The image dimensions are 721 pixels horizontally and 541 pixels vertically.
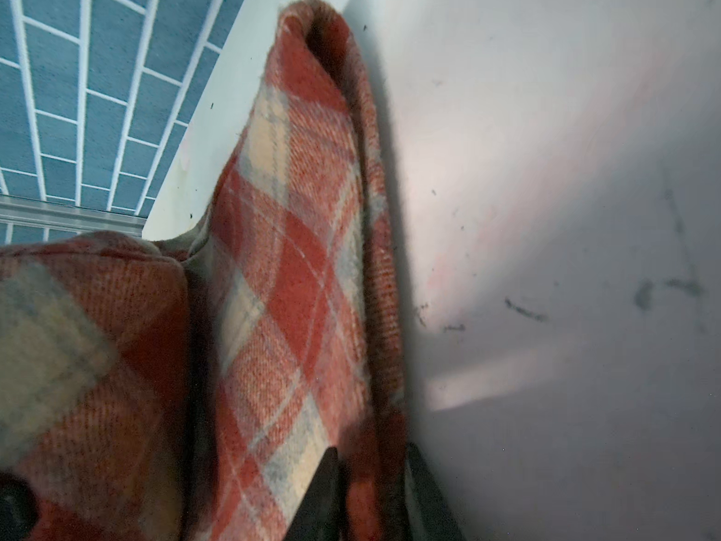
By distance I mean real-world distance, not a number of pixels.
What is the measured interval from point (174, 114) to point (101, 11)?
11.3cm

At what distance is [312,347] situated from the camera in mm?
101

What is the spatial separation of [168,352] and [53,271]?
2.02 inches

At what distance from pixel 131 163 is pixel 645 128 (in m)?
0.551

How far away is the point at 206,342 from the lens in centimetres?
16.2

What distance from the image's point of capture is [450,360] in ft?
0.288

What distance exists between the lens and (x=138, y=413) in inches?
4.93

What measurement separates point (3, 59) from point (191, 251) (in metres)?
0.288

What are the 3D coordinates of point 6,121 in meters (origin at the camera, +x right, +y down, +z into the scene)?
(-0.388, -0.153, 0.356)

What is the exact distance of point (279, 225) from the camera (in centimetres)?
12.7

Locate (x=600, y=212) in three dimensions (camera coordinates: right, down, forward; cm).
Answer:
(5.0, -1.1, 6.4)

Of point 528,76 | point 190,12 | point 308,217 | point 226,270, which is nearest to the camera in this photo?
point 528,76

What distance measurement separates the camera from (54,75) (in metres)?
0.314

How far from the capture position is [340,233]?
0.096 m

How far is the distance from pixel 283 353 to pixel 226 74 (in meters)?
0.244

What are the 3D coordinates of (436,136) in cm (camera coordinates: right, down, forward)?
(2.4, -3.8, 9.7)

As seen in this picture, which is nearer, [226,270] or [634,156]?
[634,156]

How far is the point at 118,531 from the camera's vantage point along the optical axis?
0.113 meters

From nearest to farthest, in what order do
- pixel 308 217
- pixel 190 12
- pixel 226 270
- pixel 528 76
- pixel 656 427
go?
1. pixel 656 427
2. pixel 528 76
3. pixel 308 217
4. pixel 226 270
5. pixel 190 12

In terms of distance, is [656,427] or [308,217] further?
[308,217]

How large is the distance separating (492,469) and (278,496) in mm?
70

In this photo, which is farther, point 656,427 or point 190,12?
point 190,12

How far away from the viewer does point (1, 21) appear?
26.6 centimetres
